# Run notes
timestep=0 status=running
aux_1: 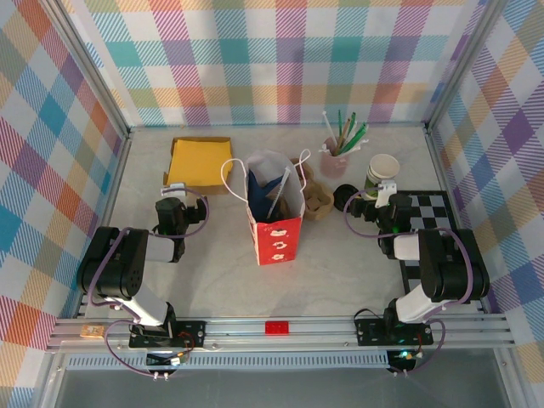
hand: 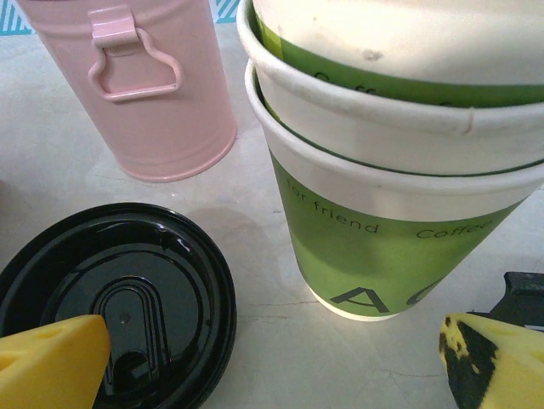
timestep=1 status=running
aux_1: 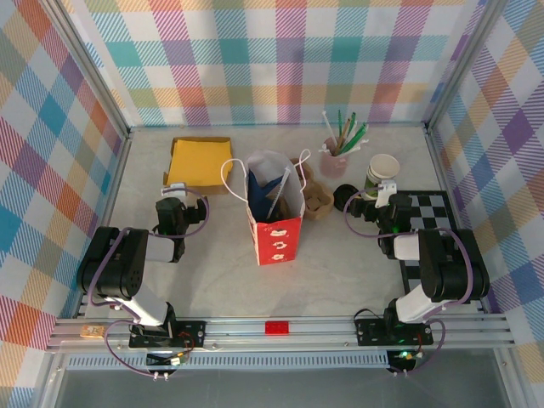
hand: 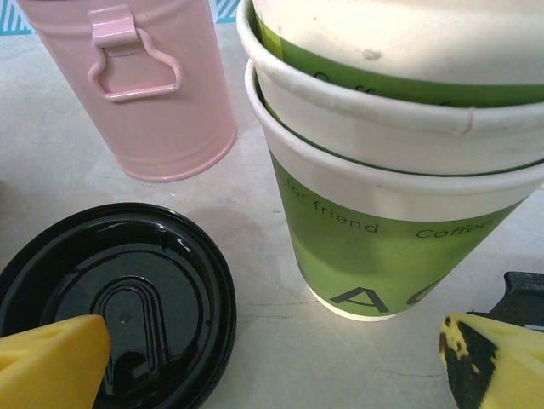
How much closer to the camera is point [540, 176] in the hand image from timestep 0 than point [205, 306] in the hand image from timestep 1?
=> 3.3 inches
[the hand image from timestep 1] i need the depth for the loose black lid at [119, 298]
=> about 5.6 inches
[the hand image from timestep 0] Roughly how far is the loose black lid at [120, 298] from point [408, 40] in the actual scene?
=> about 5.6 inches
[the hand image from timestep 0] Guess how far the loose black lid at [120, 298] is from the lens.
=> about 5.6 inches
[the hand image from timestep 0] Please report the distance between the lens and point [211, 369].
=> about 4.6 inches
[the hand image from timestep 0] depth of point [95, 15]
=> about 5.6 inches
